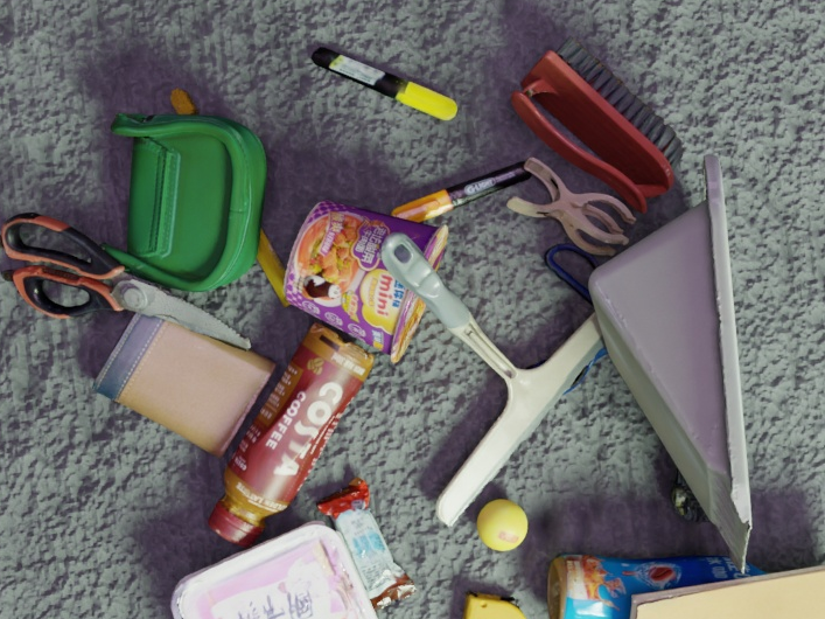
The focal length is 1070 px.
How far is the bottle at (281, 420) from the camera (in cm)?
82.4
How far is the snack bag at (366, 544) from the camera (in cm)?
84.5
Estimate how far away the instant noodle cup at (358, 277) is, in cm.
81.1
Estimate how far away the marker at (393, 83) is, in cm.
85.7
